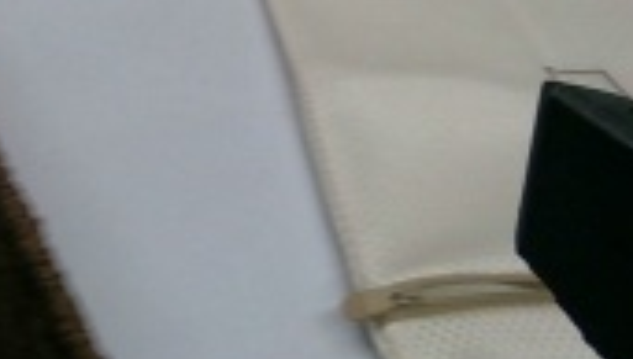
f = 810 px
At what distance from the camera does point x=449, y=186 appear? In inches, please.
~14.3 inches
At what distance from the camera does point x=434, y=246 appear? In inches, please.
~13.2 inches
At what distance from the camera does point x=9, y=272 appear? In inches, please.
~6.7 inches
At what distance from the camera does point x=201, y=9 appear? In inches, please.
~17.2 inches
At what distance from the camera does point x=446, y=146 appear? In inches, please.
~15.0 inches
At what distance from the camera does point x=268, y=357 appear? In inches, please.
~11.5 inches
